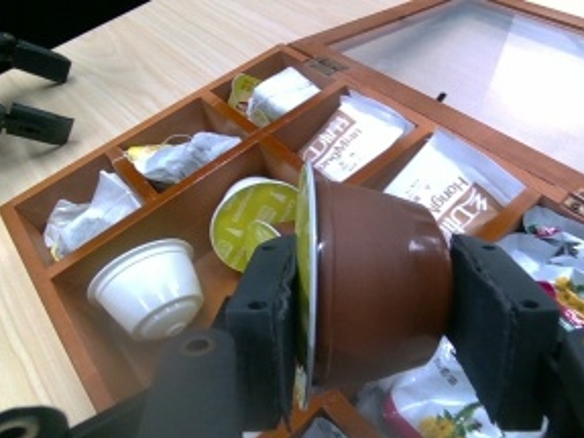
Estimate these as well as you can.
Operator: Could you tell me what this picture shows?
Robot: A dark gripper holds a brown capsule above a divided wooden box of capsules, sachets and tea bags on a light wooden table.
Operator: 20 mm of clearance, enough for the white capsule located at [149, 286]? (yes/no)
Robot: No.
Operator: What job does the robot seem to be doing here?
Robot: It seems to be picking up a capsule from the box or putting one into it.
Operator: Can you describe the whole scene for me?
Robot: A wooden box with a hinged, clear-paneled lid sits open on a pale wood-grain table, its compartments filled with capsules, wrapped tea bags and printed packets. In the foreground, black gripper fingers hold a brown capsule with a greenish lid. More black finger-like parts reach in at the upper left.
